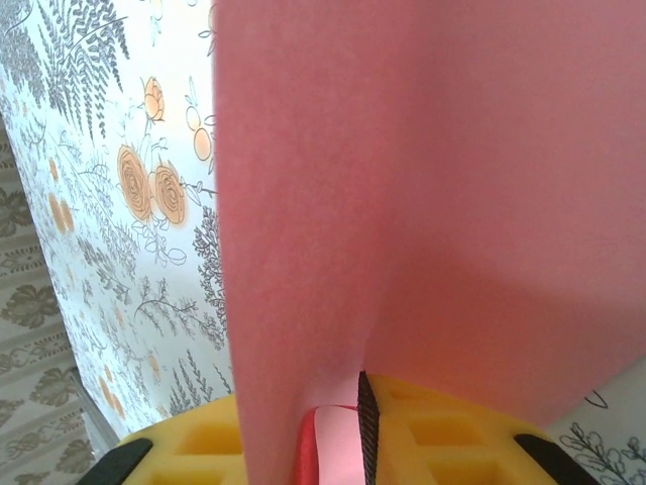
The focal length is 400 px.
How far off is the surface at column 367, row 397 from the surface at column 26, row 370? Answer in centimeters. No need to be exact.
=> Best guess: 69cm.
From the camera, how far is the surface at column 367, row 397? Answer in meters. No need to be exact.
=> The camera is 0.08m from the surface at column 367, row 397.
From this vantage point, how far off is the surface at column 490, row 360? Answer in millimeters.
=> About 80mm from the camera.
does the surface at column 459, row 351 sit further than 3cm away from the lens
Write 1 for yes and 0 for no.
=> 1
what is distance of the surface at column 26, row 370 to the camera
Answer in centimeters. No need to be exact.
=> It's roughly 58cm from the lens.
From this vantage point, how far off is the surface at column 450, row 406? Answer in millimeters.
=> Close to 72mm.
